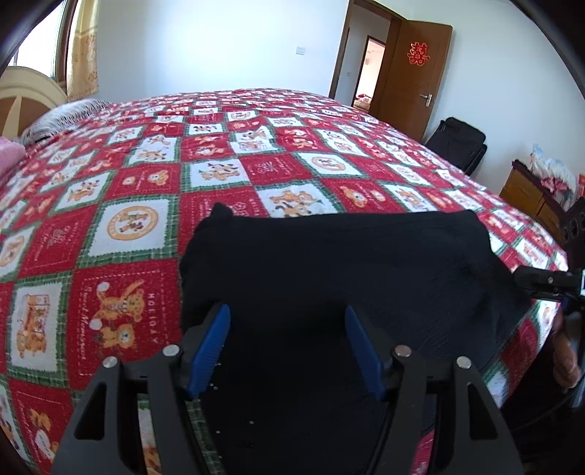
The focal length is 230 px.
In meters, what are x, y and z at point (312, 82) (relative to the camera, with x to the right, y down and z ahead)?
(0.285, -1.808, 1.926)

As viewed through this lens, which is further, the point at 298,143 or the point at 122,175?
the point at 298,143

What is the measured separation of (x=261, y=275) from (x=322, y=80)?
2635 mm

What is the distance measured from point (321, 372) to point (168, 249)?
0.141 m

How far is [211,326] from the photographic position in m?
0.089

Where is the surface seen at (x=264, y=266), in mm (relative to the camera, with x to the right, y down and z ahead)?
(-12, 10, 127)

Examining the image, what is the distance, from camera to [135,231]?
16.4cm

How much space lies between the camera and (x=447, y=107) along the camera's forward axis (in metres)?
1.543

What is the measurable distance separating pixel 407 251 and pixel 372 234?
0.102 ft

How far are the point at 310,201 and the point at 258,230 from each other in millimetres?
113

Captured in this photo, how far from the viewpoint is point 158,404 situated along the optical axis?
45 millimetres

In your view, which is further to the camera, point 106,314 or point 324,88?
point 324,88

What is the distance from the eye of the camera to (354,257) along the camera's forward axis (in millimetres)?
140

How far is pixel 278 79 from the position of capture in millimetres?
1819

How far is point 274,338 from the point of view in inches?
4.23

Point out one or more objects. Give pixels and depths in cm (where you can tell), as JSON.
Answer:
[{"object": "brown door", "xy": [412, 73]}, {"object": "wooden cabinet", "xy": [530, 193]}, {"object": "red patchwork quilt", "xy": [127, 226], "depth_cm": 16.5}, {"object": "black pants", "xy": [347, 263], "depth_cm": 13.7}, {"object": "black bag", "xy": [460, 143], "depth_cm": 146.2}]

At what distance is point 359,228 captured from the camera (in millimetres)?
156
